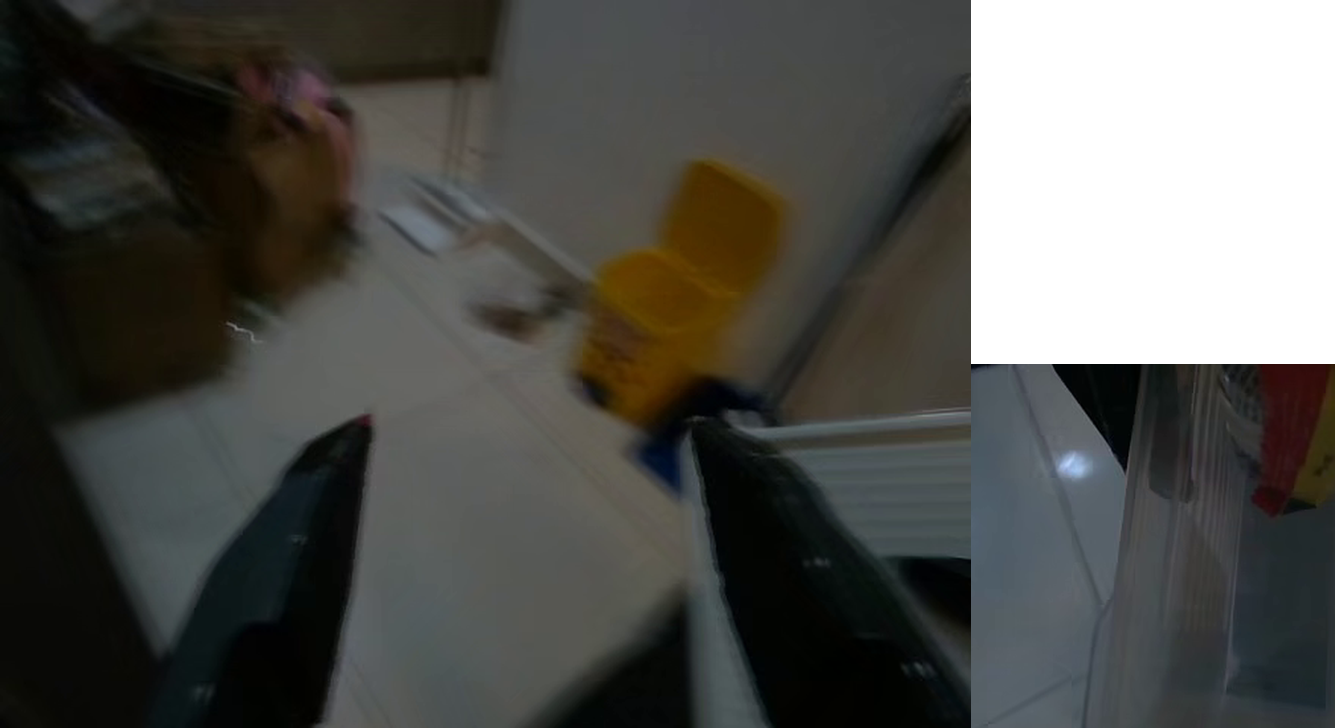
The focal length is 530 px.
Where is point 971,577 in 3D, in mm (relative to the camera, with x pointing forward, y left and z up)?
(841, 266, -48)

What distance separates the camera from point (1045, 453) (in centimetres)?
81.9

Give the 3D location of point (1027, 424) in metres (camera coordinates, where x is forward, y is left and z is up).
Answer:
(0.794, 0.176, 0.175)

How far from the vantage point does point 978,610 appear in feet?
2.815

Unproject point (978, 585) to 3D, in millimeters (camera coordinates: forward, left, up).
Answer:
(848, 259, -60)

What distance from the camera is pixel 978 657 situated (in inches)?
34.62

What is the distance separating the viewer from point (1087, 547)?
0.899 metres

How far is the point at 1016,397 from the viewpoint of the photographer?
2.542 feet

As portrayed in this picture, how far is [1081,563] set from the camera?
2.965 ft

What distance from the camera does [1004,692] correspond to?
0.920 metres

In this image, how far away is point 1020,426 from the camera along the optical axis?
0.793 metres

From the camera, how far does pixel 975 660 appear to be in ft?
2.887

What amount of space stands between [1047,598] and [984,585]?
9.8 cm
